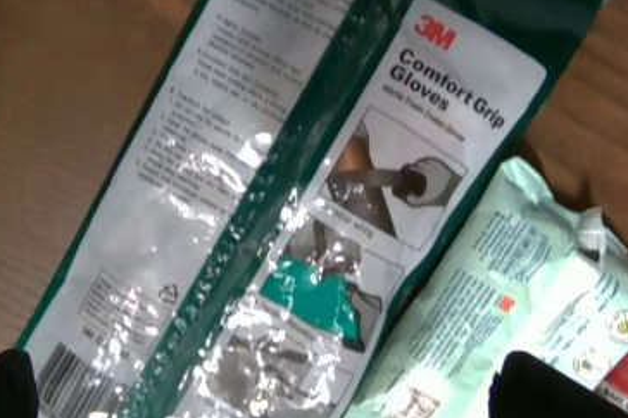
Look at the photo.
**Question:** How far forward must the end effector still travel before its fingertips draw even with the green glove package at pixel (383, 33)? Use a full sentence.
**Answer:** For the fingertips to be even with the green glove package at pixel (383, 33), the arm must advance 14.3 centimeters.

**Question:** sideways + vertical offset from gripper axis to the green glove package at pixel (383, 33)
Use a full sentence.
**Answer:** Before approaching the green glove package at pixel (383, 33), the arm must first move 4.7 centimeters right and 3.0 centimeters up.

